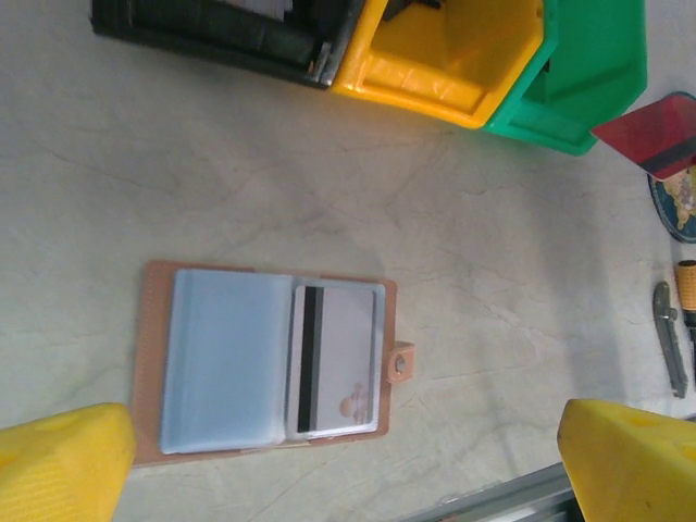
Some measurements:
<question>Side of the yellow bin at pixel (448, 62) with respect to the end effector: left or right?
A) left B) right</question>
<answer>B)</answer>
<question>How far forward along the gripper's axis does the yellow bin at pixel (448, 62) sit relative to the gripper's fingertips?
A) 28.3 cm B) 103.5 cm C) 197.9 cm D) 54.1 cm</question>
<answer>A)</answer>
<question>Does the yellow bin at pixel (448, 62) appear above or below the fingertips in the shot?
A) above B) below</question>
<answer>A)</answer>
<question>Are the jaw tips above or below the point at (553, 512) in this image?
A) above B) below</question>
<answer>A)</answer>
